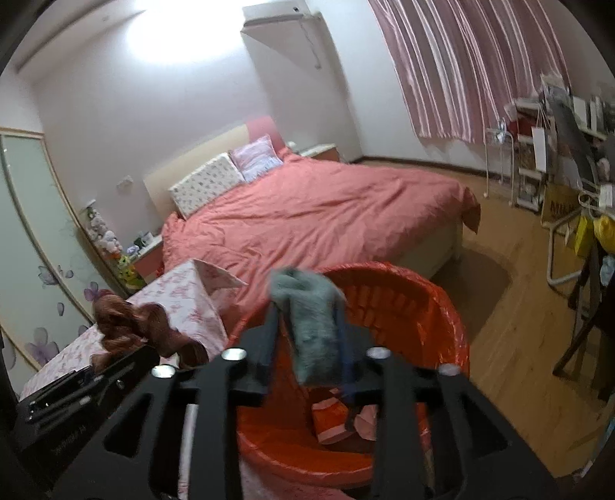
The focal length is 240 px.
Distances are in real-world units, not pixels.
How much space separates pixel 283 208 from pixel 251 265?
51.1 centimetres

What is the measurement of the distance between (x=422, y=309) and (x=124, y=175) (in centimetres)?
253.1

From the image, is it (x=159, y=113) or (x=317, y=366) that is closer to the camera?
(x=317, y=366)

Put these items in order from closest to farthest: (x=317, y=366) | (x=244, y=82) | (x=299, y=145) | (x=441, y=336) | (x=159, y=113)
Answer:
(x=317, y=366) → (x=441, y=336) → (x=159, y=113) → (x=244, y=82) → (x=299, y=145)

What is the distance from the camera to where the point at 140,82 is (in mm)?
1439

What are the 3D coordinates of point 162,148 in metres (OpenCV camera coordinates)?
(-1.407, -0.989, 1.832)

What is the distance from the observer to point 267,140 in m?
2.203

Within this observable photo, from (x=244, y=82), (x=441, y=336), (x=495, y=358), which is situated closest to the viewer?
(x=441, y=336)

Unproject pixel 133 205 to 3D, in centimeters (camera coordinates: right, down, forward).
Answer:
(-170.6, -44.5, 185.4)

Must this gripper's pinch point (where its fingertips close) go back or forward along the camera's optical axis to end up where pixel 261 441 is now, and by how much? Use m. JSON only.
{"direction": "forward", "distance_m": 0.038}

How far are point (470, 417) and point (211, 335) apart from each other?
333mm

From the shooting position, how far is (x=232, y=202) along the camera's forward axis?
5.766 feet

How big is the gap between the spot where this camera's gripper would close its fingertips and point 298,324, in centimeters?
3.6

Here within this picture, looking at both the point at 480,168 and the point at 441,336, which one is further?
the point at 480,168

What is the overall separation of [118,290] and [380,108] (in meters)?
3.513

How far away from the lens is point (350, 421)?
0.305 metres

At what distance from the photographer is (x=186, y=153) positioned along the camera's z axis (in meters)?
1.932

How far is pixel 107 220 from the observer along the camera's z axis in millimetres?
1736

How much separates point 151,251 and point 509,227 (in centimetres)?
278.1

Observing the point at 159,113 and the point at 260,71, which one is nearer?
the point at 159,113

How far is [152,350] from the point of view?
0.371ft

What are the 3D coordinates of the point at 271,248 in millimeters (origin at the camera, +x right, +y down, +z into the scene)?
(-144, -9, 951)

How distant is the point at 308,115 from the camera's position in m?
2.461

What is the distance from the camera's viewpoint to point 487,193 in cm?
144.2

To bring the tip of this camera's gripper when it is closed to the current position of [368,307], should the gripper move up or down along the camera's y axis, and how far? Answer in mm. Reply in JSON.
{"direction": "down", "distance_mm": 47}

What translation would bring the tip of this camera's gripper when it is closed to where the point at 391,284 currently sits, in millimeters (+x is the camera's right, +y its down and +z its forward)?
(106, 7, 157)

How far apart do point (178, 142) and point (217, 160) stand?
47.7 centimetres
